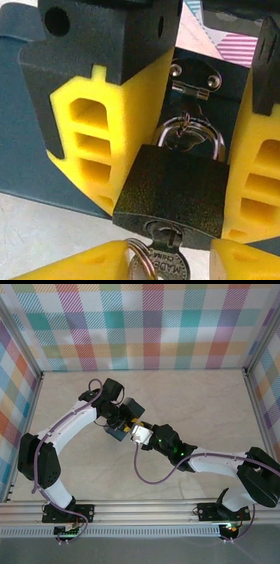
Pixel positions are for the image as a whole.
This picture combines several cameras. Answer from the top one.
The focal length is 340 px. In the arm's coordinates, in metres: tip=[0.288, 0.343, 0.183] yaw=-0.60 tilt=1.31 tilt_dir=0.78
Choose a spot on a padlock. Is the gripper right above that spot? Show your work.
Padlock: at (170, 190)
Where the gripper would land: (163, 262)
Gap right in the picture: about -0.004 m
Gap up in the picture: about 0.017 m
Picture right, in the arm's axes = (cos(yaw), sin(yaw)) = (cos(-0.60), sin(-0.60)) = (0.825, -0.565)
Picture up, in the arm's axes = (-sin(yaw), cos(yaw)) = (0.565, 0.825)
Move = gap right * picture right + gap up * picture up = -0.004 * (0.825, -0.565) + 0.017 * (0.565, 0.825) = (0.006, 0.016) m
Target = tip + move = (0.288, 0.343) + (0.006, 0.016) = (0.294, 0.359) m
Distance to move = sqrt(0.006^2 + 0.016^2) = 0.017 m
Lined up (within 0.02 m)? 0.017 < 0.02, so yes
